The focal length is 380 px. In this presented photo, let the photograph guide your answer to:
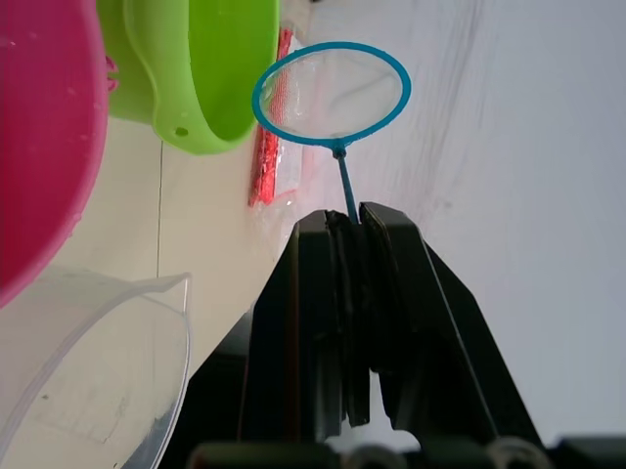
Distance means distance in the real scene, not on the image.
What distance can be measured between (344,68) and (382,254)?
14.7 cm

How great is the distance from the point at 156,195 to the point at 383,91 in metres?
0.22

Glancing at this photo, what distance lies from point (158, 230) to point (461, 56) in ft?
1.86

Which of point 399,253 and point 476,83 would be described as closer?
point 399,253

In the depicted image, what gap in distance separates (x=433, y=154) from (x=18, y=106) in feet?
2.07

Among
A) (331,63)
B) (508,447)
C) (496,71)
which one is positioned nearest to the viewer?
(508,447)

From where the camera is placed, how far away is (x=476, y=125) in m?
0.64

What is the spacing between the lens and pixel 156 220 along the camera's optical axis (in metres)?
0.33

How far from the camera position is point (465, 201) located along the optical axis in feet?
2.20

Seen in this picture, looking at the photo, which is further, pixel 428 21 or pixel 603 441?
pixel 428 21

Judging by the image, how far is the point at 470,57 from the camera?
0.63m

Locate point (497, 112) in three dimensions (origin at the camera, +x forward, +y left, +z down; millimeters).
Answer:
(633, -307, -199)

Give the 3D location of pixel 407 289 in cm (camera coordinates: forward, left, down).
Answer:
(6.2, -1.5, 0.9)

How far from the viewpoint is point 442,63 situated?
2.110 ft

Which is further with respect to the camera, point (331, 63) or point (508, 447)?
point (331, 63)

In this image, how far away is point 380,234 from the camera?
0.07 meters

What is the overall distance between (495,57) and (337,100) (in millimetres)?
566

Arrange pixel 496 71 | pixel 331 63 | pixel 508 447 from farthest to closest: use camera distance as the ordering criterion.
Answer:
pixel 496 71 → pixel 331 63 → pixel 508 447

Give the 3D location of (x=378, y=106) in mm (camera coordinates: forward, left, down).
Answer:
(178, -30, -58)

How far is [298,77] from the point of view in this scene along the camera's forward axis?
189mm

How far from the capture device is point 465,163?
0.66 metres

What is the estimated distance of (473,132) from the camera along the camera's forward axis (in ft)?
2.12
